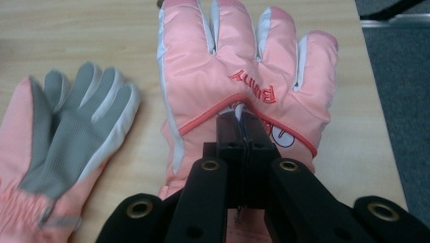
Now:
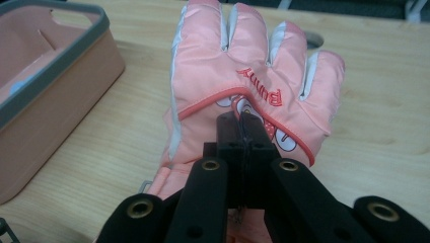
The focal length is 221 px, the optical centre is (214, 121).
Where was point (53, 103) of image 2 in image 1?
out of view
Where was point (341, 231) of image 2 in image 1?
on the gripper
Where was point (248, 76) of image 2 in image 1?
moved
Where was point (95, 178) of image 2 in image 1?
out of view
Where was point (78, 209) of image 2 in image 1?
out of view
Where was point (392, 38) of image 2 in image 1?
out of view
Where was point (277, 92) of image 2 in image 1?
moved
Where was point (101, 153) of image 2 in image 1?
out of view
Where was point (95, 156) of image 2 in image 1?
out of view
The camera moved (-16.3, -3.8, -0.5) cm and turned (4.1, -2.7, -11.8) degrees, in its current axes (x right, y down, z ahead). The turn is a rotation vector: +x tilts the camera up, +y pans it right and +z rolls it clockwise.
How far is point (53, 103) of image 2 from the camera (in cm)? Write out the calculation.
Match in image 1: out of view, so can't triangulate
Depth by eye ≈ 24.8 cm
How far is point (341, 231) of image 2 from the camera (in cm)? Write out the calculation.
Match in image 1: it moves with the camera, so can't triangulate
Depth by eye ≈ 4.7 cm
